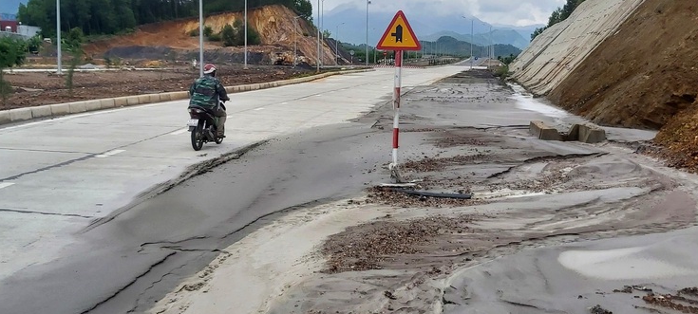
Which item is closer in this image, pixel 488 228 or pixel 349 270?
pixel 349 270

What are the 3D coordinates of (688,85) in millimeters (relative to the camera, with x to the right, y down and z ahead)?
(6810, -1426, 13725)

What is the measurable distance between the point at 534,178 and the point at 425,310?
5.62m

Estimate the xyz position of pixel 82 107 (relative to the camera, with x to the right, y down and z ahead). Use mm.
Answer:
(-7097, -1315, 19056)

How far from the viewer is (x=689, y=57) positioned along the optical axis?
1471 cm

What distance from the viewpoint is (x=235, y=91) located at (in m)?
30.5

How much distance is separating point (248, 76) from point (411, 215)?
40.3 metres

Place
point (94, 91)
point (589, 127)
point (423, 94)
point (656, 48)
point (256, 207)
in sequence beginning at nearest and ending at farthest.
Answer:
point (256, 207) → point (589, 127) → point (656, 48) → point (94, 91) → point (423, 94)

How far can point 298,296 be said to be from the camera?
4.98 metres

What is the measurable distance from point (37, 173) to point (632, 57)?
16.1m

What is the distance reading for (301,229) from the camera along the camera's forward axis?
285 inches

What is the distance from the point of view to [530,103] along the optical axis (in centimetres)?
2612

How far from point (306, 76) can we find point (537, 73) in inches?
623

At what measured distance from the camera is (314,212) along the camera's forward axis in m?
8.02

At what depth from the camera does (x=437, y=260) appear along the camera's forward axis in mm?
5709

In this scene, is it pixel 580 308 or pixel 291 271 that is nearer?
pixel 580 308

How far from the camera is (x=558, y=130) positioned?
14761 mm

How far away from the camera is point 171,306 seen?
16.7 ft

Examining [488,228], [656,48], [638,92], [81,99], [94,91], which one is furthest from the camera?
[94,91]

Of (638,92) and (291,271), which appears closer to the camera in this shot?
(291,271)

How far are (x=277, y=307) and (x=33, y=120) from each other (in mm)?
13411

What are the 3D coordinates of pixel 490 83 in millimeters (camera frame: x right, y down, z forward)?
(9263, -4777, 45420)

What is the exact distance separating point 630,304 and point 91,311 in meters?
3.71
